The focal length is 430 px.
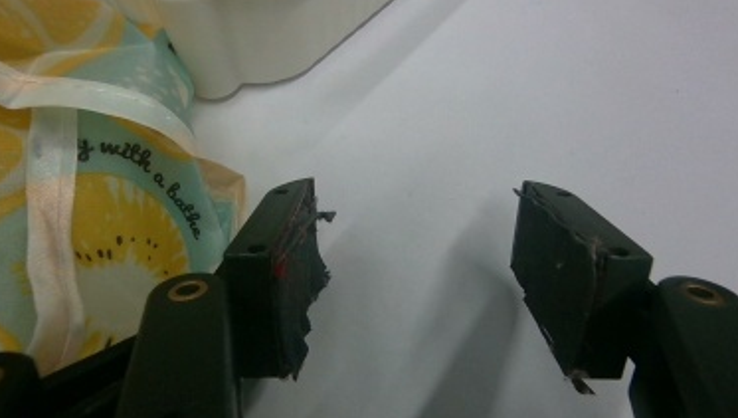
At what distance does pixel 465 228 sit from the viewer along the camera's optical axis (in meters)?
0.119

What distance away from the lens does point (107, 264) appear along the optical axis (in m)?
0.075

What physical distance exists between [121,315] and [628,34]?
0.190 metres

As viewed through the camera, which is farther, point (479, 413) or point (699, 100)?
point (699, 100)

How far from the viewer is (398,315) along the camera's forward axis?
0.106 meters

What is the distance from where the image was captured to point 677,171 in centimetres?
13.1

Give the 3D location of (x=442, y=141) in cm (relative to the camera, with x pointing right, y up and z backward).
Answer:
(2.3, 2.1, -13.4)

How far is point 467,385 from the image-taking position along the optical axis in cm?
9.9

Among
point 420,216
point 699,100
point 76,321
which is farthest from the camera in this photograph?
point 699,100

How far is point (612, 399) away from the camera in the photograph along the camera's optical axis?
97 millimetres

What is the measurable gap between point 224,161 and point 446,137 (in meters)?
0.068

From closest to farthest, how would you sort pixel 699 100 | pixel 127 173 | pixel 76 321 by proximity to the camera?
1. pixel 76 321
2. pixel 127 173
3. pixel 699 100

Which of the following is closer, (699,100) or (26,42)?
(26,42)

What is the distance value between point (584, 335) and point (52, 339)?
0.082 meters

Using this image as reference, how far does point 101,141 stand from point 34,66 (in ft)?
0.052

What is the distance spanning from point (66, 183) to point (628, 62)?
17.6 cm

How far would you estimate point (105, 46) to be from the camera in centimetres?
8.3

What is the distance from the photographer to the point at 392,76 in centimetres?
14.7

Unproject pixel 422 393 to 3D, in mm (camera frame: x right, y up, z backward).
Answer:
(12, -42, -97)

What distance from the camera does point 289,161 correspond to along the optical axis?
0.128m

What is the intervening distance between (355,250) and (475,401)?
0.151 feet

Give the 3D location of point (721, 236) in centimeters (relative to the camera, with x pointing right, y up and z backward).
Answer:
(10.0, -0.8, -11.9)

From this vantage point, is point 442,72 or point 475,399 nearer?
point 475,399
